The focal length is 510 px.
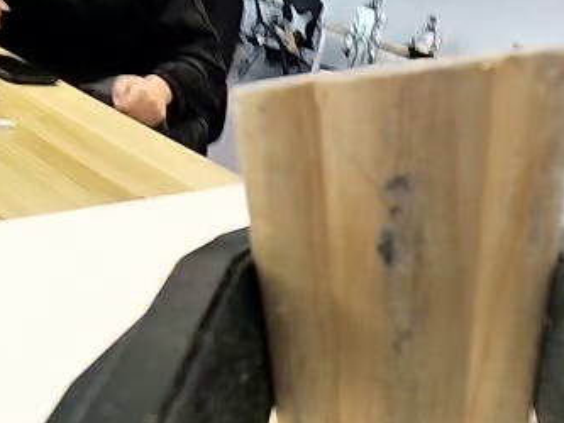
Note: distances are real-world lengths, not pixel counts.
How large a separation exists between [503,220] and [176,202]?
1.890ft

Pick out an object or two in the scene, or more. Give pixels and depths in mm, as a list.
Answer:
- leg (409, 242): 66 mm

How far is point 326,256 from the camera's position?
71 millimetres

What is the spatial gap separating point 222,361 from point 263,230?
0.018m

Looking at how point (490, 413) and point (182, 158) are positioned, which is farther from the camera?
point (182, 158)

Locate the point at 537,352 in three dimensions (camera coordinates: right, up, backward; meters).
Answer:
(0.038, -0.022, -0.073)

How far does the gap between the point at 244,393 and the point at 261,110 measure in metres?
0.040

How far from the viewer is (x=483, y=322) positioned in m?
0.069

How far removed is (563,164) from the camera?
0.062m

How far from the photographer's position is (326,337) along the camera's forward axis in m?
0.076

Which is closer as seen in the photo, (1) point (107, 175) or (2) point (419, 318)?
(2) point (419, 318)

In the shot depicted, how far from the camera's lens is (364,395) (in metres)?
0.077

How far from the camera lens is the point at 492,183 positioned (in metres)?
0.062

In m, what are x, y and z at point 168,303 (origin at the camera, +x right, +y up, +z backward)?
(-0.014, -0.012, -0.073)

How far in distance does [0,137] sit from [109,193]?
171mm

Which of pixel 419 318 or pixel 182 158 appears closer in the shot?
pixel 419 318

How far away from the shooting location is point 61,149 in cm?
70.5

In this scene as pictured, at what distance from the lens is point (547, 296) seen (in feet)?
0.227
